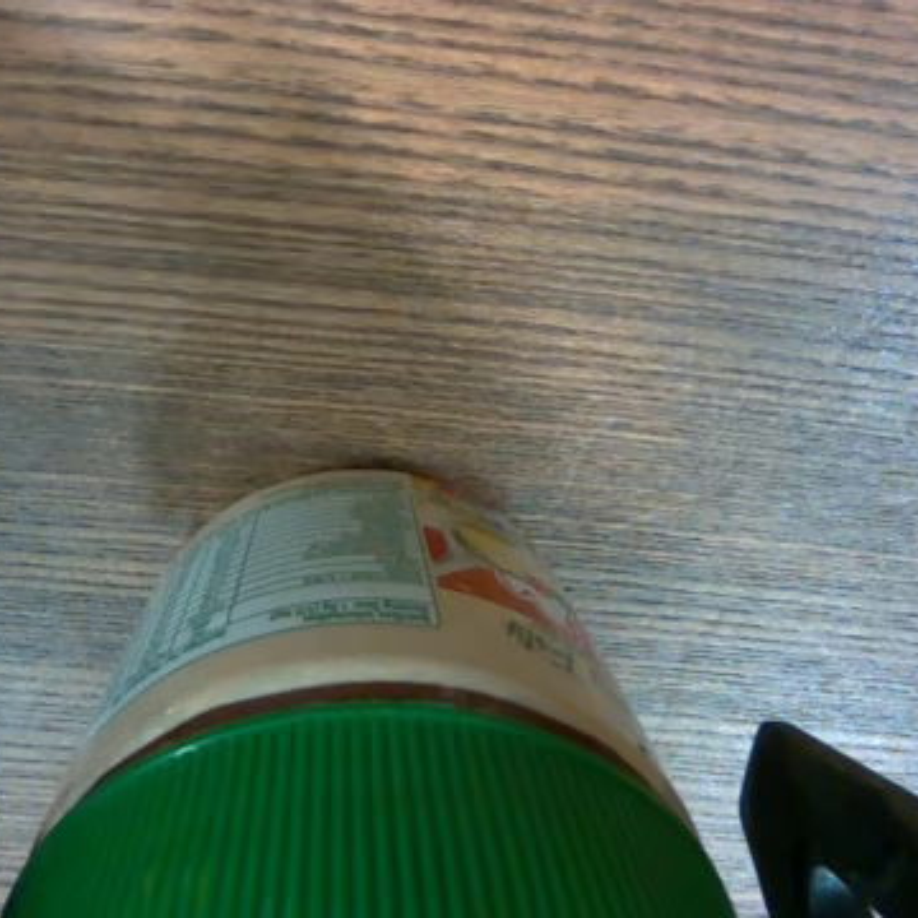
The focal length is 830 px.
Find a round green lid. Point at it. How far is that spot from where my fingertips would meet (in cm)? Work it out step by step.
Where the fingertips would meet: at (362, 760), depth ≈ 9.5 cm
Round green lid: at (363, 807), depth ≈ 5.8 cm
Ahead = object depth − fingertip depth = 5.8 − 9.5 = -3.7 cm
Right of the fingertips ≈ 0.0 cm
Down from the fingertips ≈ -1.0 cm
Distance = √(ahead² + right² + down²) = √((-3.7)² + 0.0² + (-1.0)²) = 3.8 cm
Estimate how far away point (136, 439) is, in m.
0.12
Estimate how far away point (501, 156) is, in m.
0.11
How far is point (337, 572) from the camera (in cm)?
8.8
